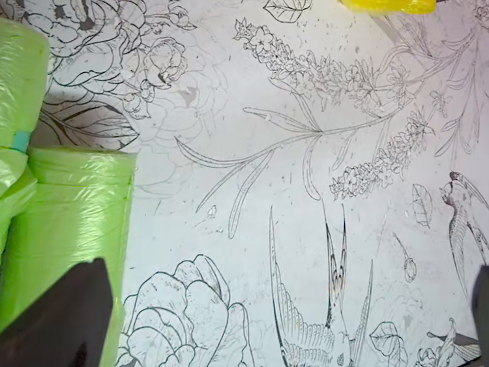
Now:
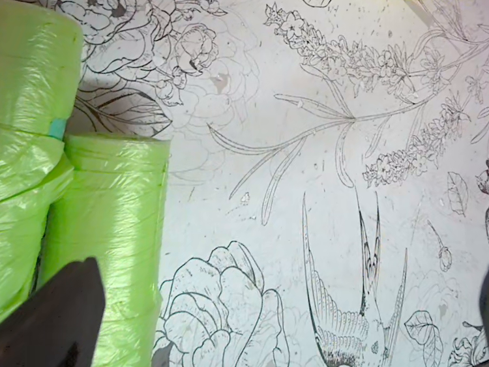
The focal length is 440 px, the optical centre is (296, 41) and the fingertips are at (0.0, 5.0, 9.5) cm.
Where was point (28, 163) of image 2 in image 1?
out of view
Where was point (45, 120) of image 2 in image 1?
[9, 133]
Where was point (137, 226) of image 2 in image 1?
[101, 239]
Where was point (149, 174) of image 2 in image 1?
[114, 187]
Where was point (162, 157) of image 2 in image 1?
[127, 170]
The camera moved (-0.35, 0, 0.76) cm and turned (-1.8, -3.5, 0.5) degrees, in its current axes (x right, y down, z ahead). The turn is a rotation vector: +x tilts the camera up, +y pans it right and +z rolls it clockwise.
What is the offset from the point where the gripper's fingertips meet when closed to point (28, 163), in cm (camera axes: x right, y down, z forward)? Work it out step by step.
Same point in image 1: out of view, so can't triangulate
Estimated depth ≈ 18.1 cm
Right of the camera ≈ -11.0 cm
Down from the camera ≈ 4.7 cm
Offset = (right, down, depth) - fingertips = (-11.0, 4.7, 18.1) - (0.0, 5.0, 9.5) = (-11.0, -0.3, 8.6) cm
If I closed now, would that point be between the fingertips? no
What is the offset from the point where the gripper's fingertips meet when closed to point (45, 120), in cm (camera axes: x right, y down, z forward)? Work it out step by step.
Same point in image 1: (9, 133)
Lens distortion: small
Corrected for the turn = (9, 133) rotated by (1.8, 3.5, -0.5) degrees = (48, 118)
Parallax in x = 48 - 45 = 3 px, too small to triangulate
Estimated depth ≈ 19.0 cm
Right of the camera ≈ -10.8 cm
Down from the camera ≈ 3.2 cm
Offset = (right, down, depth) - fingertips = (-10.8, 3.2, 19.0) - (0.0, 5.0, 9.5) = (-10.8, -1.8, 9.5) cm
If I closed now, would that point be between the fingertips? no
